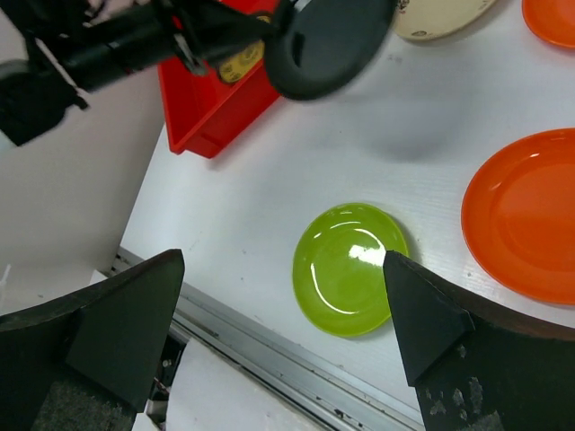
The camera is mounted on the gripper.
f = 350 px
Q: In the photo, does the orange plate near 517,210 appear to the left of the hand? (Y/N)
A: N
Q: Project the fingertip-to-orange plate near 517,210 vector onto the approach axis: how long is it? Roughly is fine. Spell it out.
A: five inches
